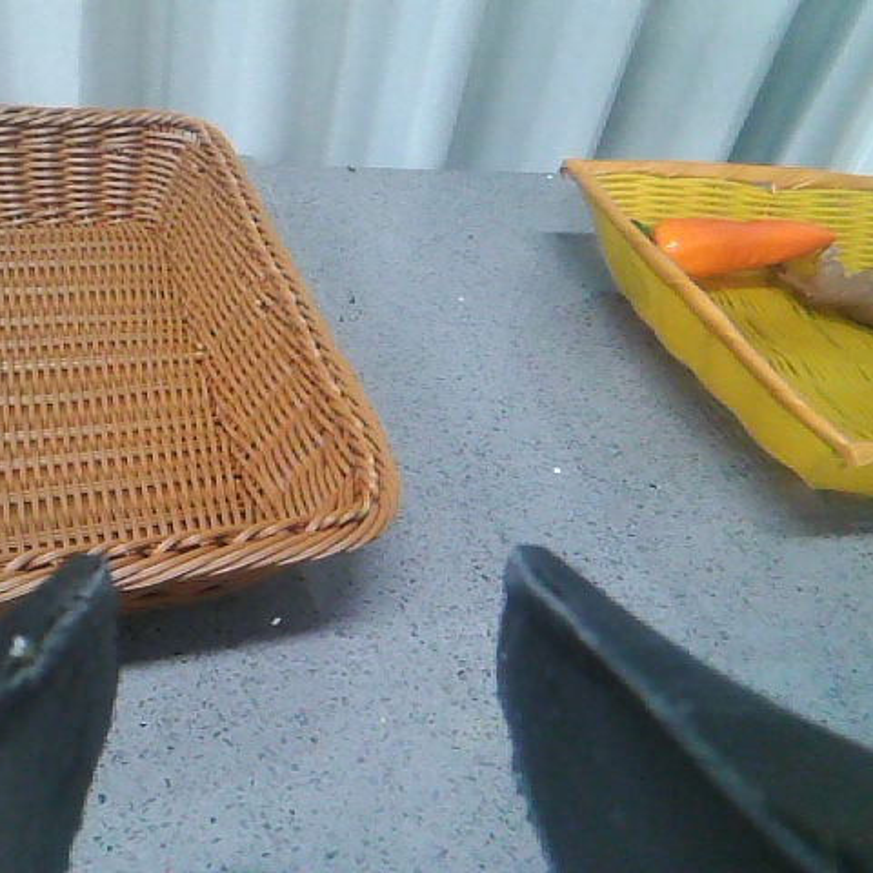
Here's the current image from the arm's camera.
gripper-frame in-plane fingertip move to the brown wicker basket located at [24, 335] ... Left 127 mm; down 47 mm.
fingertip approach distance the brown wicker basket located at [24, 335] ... 308 mm.
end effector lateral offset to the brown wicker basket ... Left 127 mm.
